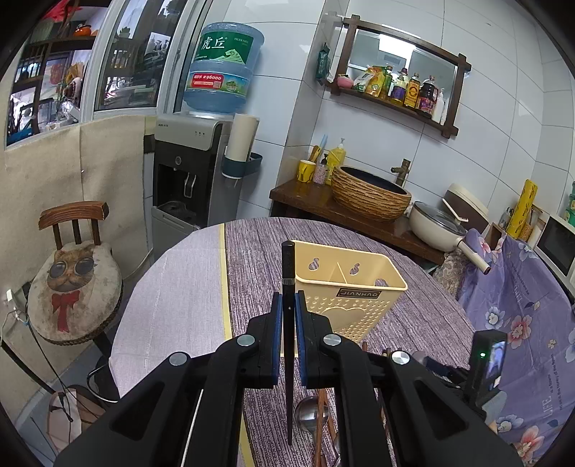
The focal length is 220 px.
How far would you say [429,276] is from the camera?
0.578 metres

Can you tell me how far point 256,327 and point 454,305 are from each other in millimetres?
634

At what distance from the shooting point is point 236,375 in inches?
2.25

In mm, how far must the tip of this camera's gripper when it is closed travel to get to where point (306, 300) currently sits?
91

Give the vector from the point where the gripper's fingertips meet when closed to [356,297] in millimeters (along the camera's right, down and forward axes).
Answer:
(72, 25, 91)

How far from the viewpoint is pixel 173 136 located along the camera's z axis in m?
0.665

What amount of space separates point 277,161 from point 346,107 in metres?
0.560

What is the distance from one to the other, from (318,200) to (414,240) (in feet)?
1.434

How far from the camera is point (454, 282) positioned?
0.735 meters

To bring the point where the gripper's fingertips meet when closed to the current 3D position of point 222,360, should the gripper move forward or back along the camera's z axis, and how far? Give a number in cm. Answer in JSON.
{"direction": "back", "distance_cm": 6.8}

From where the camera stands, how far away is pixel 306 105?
0.862 metres

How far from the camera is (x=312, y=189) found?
1.023 metres

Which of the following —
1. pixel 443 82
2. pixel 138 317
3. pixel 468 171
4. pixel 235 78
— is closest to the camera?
pixel 138 317

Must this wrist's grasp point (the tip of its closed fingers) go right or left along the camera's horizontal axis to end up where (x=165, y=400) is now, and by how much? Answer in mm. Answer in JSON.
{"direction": "left", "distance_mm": 34}

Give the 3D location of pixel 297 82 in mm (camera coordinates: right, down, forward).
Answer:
(35, -633, 714)

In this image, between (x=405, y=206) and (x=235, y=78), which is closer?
(x=235, y=78)

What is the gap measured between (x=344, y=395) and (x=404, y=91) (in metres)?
1.250

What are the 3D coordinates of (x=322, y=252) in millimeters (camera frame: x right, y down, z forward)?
(42, 13, 269)

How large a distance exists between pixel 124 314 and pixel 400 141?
4.322 feet

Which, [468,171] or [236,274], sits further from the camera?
[468,171]

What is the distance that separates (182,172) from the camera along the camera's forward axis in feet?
2.588

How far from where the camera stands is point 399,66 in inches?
31.05

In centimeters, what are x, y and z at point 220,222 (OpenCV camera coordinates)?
(-29.9, -8.3, 94.3)

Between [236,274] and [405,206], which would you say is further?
[405,206]

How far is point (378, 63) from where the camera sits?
84.0 centimetres

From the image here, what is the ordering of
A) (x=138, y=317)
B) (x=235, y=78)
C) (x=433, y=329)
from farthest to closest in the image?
(x=235, y=78) > (x=433, y=329) > (x=138, y=317)

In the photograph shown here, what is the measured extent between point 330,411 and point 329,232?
20.02 inches
